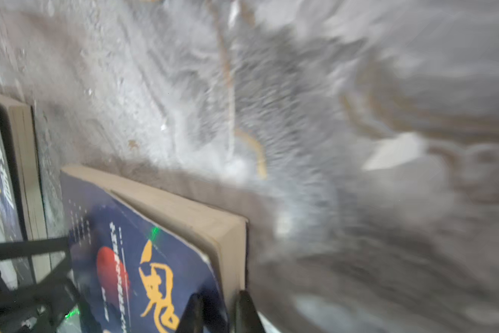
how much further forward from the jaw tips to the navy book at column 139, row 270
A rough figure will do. approximately 2 cm
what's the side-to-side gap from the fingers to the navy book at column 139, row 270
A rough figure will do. left by 4 cm
